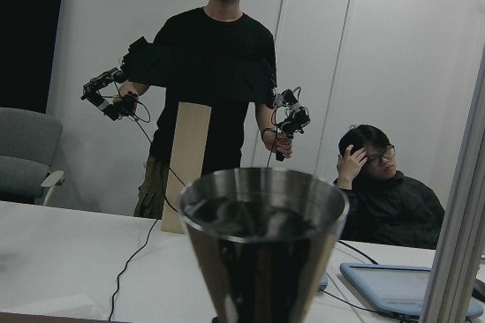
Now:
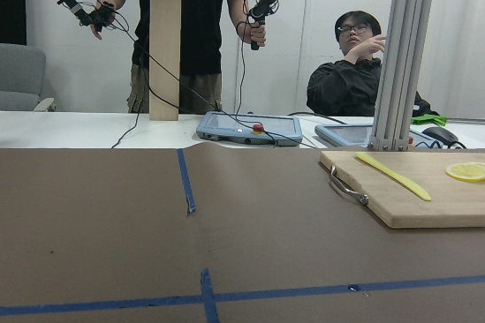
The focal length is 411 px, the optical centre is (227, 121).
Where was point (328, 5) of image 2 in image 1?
[351, 103]
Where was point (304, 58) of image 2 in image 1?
[323, 151]
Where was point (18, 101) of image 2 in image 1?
[27, 171]
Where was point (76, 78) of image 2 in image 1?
[89, 148]
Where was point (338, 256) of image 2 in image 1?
out of view
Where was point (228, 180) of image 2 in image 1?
out of view
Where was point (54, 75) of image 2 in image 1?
[67, 143]
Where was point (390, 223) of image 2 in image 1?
out of view
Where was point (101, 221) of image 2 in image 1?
out of view
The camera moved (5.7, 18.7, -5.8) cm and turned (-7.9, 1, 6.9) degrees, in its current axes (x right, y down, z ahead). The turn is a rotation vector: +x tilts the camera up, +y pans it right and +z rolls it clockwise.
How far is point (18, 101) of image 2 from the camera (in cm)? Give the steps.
Same point in image 1: (27, 171)
Lens distortion: small
Without the rotation = (27, 171) rotated by (7.9, -1, -6.9) degrees = (24, 138)
Shift in y = 138 - 101 = 37 px
Pixels from centre = 138 - 121 = 17 px
Depth = (focal length × move down - pixels from centre × move ahead) / shift = (411 × 18.7 - 17 × (-5.8)) / 37 = (7685.7 - (-98.6)) / 37 = 7784.3 / 37 = 210.4 cm
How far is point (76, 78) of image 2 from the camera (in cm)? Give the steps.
Same point in image 1: (89, 148)
Lens distortion: small
Without the rotation = (89, 148) rotated by (7.9, -1, -6.9) degrees = (82, 108)
Shift in y = 108 - 78 = 30 px
Pixels from centre = 108 - 121 = -13 px
Depth = (focal length × move down - pixels from centre × move ahead) / shift = (411 × 18.7 - (-13) × (-5.8)) / 30 = (7685.7 - 75.4) / 30 = 7610.3 / 30 = 253.7 cm
